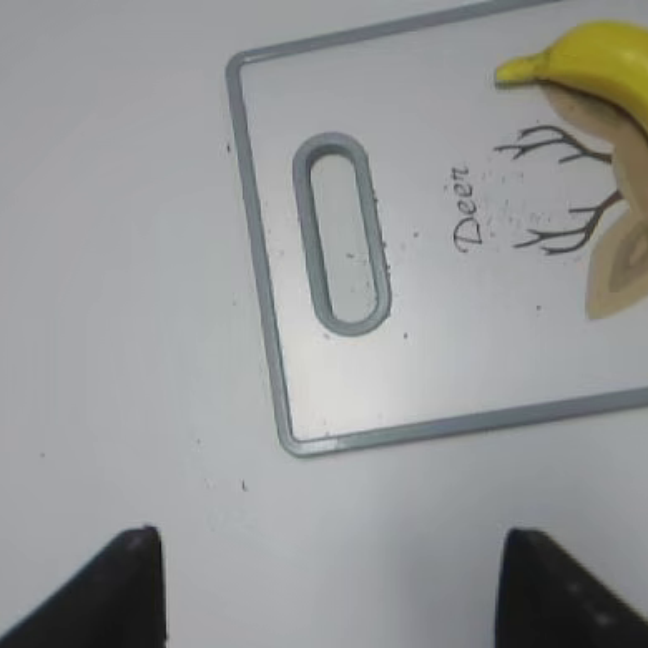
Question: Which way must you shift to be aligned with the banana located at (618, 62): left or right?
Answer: right

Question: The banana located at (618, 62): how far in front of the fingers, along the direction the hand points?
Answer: 0.316 m

